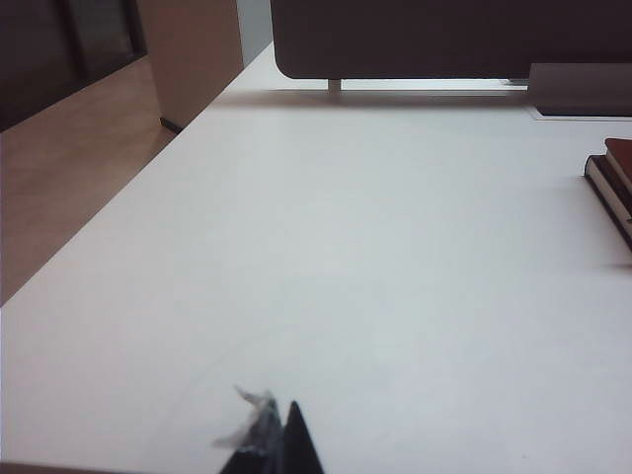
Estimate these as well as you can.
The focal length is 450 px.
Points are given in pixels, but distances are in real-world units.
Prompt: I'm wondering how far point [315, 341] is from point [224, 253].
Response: The vector from point [224, 253] to point [315, 341] has a length of 13.3 cm.

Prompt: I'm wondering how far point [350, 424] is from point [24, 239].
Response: The vector from point [24, 239] to point [350, 424] has a length of 205.1 cm.

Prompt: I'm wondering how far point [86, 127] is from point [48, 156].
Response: The vector from point [48, 156] to point [86, 127] has a length of 47.4 cm.

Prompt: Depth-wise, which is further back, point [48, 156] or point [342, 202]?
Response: Between point [48, 156] and point [342, 202], the more distant from the lens is point [48, 156].

